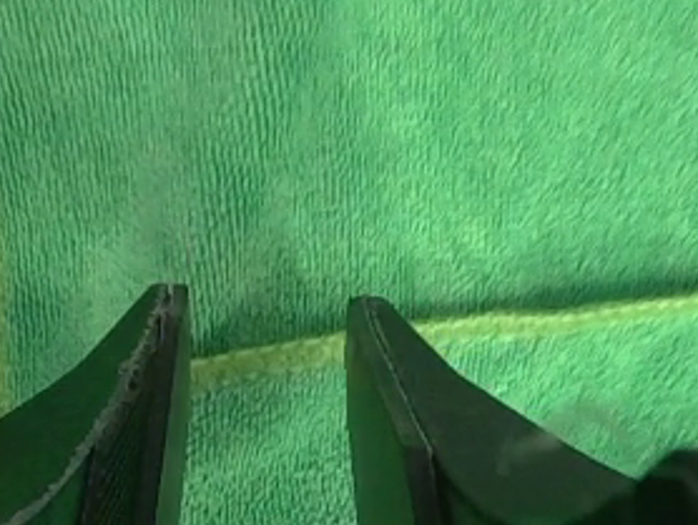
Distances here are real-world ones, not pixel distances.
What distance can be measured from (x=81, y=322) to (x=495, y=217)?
76 millimetres

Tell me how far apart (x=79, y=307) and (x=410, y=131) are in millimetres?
65

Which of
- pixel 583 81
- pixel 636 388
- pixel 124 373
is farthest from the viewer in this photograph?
pixel 636 388

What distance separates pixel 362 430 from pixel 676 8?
4.17 inches

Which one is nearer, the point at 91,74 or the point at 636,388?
the point at 91,74

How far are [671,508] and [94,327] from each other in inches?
5.63

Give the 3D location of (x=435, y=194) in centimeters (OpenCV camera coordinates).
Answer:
(1.5, -1.2, 17.8)

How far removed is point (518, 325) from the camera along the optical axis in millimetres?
189

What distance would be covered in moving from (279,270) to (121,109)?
40mm

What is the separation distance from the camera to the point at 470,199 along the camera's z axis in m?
0.179

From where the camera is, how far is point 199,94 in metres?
0.161

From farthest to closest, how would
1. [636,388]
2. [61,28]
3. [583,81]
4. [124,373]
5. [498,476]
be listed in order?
[636,388], [583,81], [61,28], [124,373], [498,476]

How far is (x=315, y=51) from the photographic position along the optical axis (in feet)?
0.539

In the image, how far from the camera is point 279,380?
0.180 meters

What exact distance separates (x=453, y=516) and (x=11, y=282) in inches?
4.60

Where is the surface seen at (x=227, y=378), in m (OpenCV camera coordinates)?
(-0.022, 0.020, 0.176)

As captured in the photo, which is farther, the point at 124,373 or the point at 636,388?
the point at 636,388

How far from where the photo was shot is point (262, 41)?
0.161m

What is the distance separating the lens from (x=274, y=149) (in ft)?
0.550

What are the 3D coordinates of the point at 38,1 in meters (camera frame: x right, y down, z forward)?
(-0.049, -0.041, 0.150)

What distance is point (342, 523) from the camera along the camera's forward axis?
19.4 centimetres

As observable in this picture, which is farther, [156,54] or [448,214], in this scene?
[448,214]

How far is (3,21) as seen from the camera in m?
0.149
